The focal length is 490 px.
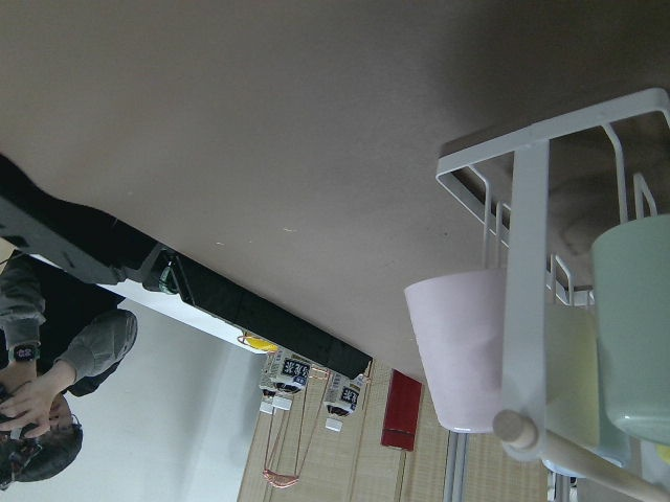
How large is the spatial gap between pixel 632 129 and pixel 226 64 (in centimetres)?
23.5

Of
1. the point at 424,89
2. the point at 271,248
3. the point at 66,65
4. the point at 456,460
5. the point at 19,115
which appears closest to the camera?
the point at 424,89

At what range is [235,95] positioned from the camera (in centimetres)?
31.5

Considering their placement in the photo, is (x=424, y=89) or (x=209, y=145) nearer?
(x=424, y=89)

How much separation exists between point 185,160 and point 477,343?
0.27 metres

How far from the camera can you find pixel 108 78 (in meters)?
0.33

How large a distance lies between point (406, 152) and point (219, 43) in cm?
13.5

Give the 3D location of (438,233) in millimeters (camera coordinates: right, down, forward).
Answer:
(87, -17, 414)

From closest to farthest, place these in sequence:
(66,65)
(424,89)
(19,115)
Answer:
(424,89)
(66,65)
(19,115)

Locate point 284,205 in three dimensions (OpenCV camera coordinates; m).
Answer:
(-0.045, -0.043, 0.427)

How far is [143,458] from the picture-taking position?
2.40 meters

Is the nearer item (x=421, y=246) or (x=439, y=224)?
(x=439, y=224)

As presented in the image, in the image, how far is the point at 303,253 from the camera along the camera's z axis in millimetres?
508

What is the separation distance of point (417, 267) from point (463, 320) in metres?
0.22

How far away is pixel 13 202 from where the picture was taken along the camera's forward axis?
0.48 meters

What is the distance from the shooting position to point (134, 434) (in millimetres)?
2390

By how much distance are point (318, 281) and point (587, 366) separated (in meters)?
0.33

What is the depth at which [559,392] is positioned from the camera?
0.28m

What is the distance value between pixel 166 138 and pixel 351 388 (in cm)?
65.4

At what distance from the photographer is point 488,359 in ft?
0.84

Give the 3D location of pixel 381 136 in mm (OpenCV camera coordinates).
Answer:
(30, -77, 320)

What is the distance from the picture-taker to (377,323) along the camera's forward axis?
0.66 metres

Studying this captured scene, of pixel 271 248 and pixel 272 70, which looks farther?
pixel 271 248
